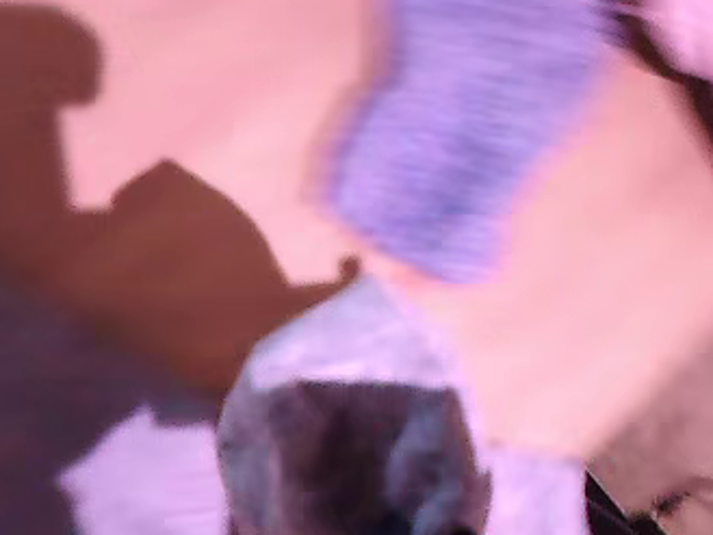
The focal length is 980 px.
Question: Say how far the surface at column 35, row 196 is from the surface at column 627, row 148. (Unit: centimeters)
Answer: 22.7 cm.

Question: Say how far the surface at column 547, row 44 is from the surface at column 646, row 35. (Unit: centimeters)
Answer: 5.2 cm.

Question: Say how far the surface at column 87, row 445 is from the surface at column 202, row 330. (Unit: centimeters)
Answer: 5.4 cm.

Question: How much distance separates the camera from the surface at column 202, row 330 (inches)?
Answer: 13.4 in.

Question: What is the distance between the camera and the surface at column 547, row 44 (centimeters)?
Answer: 38.2 cm.

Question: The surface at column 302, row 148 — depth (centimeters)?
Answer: 36.0 cm.

